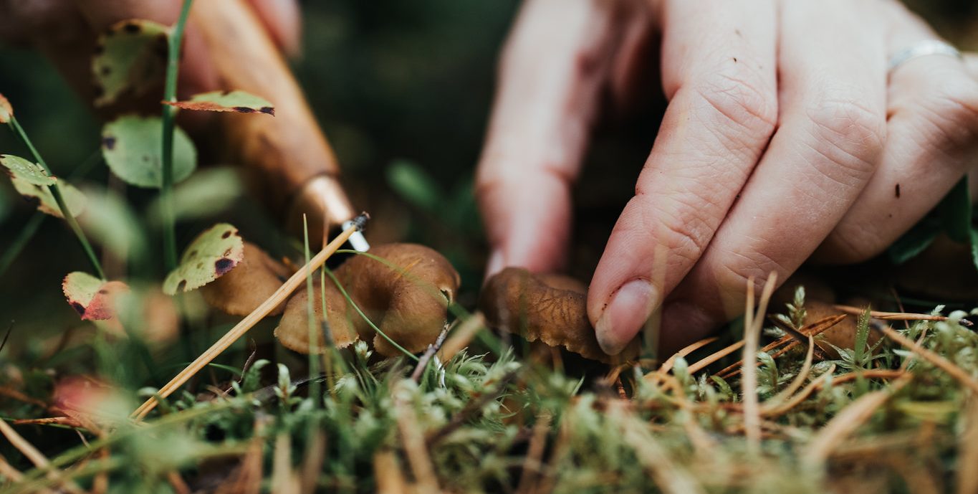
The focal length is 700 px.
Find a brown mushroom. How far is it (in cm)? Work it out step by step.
Location: (380, 298)
Edges: (275, 332), (458, 279)
Size in the image = sqrt((458 - 275)^2 + (332 - 279)^2) = 191 px
Real size: about 3.4 cm
Distance = focal length * real size / size in the image = 700 * 3.4 / 191 = 12.5 cm
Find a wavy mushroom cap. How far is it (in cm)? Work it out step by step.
Location: (546, 312)
Edges: (485, 285), (635, 355)
Size in the image = sqrt((635 - 485)^2 + (355 - 285)^2) = 166 px
Real size: about 3.0 cm
Distance = focal length * real size / size in the image = 700 * 3.0 / 166 = 12.7 cm
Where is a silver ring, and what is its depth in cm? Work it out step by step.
Location: (923, 51)
Edges: (890, 59), (956, 48)
Size in the image = sqrt((956 - 890)^2 + (59 - 48)^2) = 67 px
Real size: about 1.5 cm
Distance = focal length * real size / size in the image = 700 * 1.5 / 67 = 15.7 cm
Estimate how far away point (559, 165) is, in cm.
19.2
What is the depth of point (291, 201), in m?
0.154
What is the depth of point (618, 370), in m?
0.129
